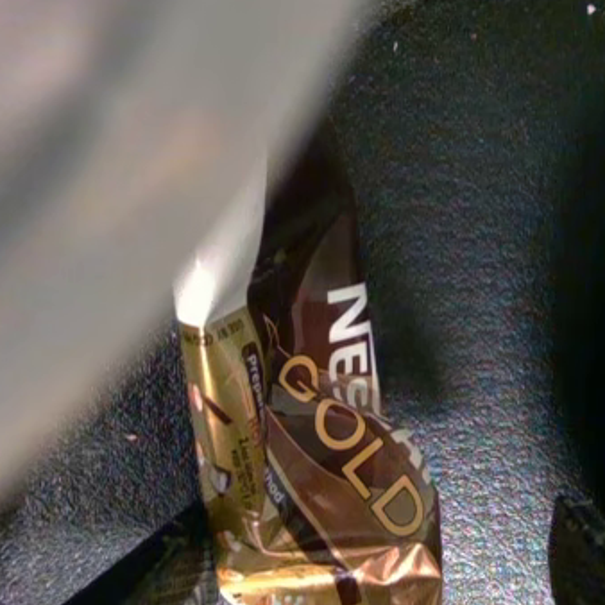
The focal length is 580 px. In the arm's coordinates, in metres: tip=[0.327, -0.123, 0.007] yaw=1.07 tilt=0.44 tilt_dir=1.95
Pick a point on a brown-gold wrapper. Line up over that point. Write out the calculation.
Brown-gold wrapper: pixel (323, 455)
Where the gripper would land: (357, 478)
Offset right in the picture ≈ -0.012 m
Offset up in the picture ≈ 0.015 m
Picture right, in the arm's axes = (cos(yaw), sin(yaw)) = (cos(1.07), sin(1.07)) = (0.480, 0.877)
Picture up, in the arm's axes = (-sin(yaw), cos(yaw)) = (-0.877, 0.480)
Move = offset right * picture right + offset up * picture up = -0.012 * (0.480, 0.877) + 0.015 * (-0.877, 0.480) = (-0.019, -0.003) m
Goal = tip + move = (0.327, -0.123) + (-0.019, -0.003) = (0.308, -0.126) m
Length of the move = sqrt((-0.019)^2 + (-0.003)^2) = 0.019 m
Already lined up (within 0.02 m)? 0.019 < 0.02, so yes
